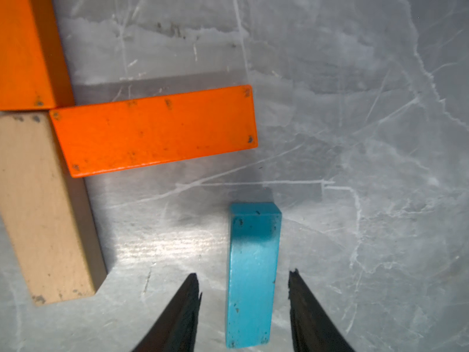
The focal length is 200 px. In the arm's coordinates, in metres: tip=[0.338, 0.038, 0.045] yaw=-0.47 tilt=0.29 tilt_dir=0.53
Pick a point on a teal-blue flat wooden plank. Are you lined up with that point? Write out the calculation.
Teal-blue flat wooden plank: pixel (254, 237)
Spot straight below the gripper: (240, 259)
Offset right in the picture ≈ 0.008 m
Offset up in the picture ≈ 0.012 m
Picture right, in the arm's axes = (cos(yaw), sin(yaw)) = (cos(-0.47), sin(-0.47)) = (0.892, -0.453)
Picture up, in the arm's axes = (-sin(yaw), cos(yaw)) = (0.453, 0.892)
Move = offset right · picture right + offset up · picture up = 0.008 · (0.892, -0.453) + 0.012 · (0.453, 0.892) = (0.013, 0.007) m
Target = tip + move = (0.338, 0.038) + (0.013, 0.007) = (0.351, 0.045) m
Length of the move = √(0.013² + 0.007²) = 0.015 m
Lined up (within 0.02 m)? 0.015 < 0.02, so yes
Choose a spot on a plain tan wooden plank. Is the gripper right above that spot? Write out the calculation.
Plain tan wooden plank: pixel (36, 206)
Spot straight below the gripper: (240, 259)
Offset right in the picture ≈ -0.097 m
Offset up in the picture ≈ 0.034 m
Picture right, in the arm's axes = (cos(yaw), sin(yaw)) = (cos(-0.47), sin(-0.47)) = (0.892, -0.453)
Picture up, in the arm's axes = (-sin(yaw), cos(yaw)) = (0.453, 0.892)
Move = offset right · picture right + offset up · picture up = -0.097 · (0.892, -0.453) + 0.034 · (0.453, 0.892) = (-0.071, 0.074) m
Target = tip + move = (0.338, 0.038) + (-0.071, 0.074) = (0.267, 0.112) m
Length of the move = √((-0.071)² + 0.074²) = 0.103 m
Lined up (within 0.02 m)? 0.103 ≥ 0.02, so no
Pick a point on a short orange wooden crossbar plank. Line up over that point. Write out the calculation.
Short orange wooden crossbar plank: pixel (154, 131)
Spot straight below the gripper: (240, 259)
Offset right in the picture ≈ -0.041 m
Offset up in the picture ≈ 0.067 m
Picture right, in the arm's axes = (cos(yaw), sin(yaw)) = (cos(-0.47), sin(-0.47)) = (0.892, -0.453)
Picture up, in the arm's axes = (-sin(yaw), cos(yaw)) = (0.453, 0.892)
Move = offset right · picture right + offset up · picture up = -0.041 · (0.892, -0.453) + 0.067 · (0.453, 0.892) = (-0.006, 0.078) m
Target = tip + move = (0.338, 0.038) + (-0.006, 0.078) = (0.332, 0.116) m
Length of the move = √((-0.006)² + 0.078²) = 0.078 m
Lined up before moving (within 0.02 m)? 0.078 ≥ 0.02, so no
